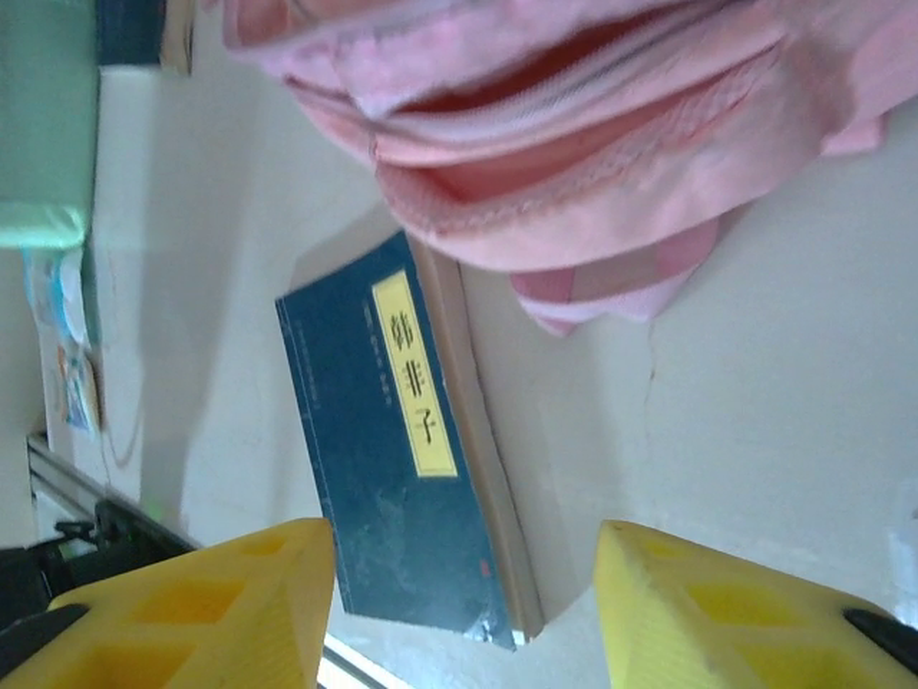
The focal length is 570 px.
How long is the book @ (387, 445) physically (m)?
I'd put the book @ (387, 445) at 0.201m.
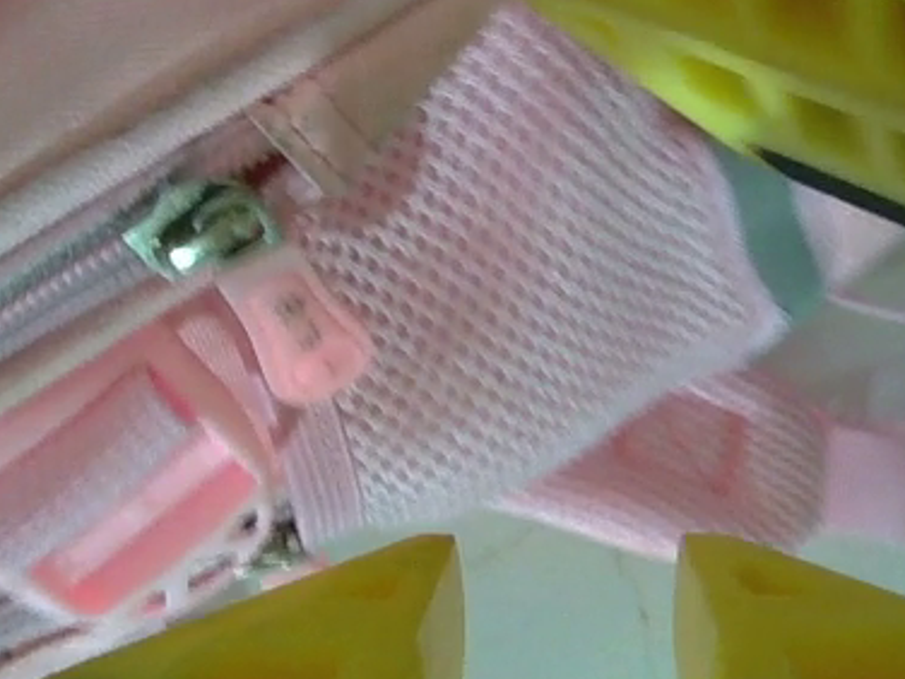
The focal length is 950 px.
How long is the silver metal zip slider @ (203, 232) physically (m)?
I'd put the silver metal zip slider @ (203, 232) at 0.015m.
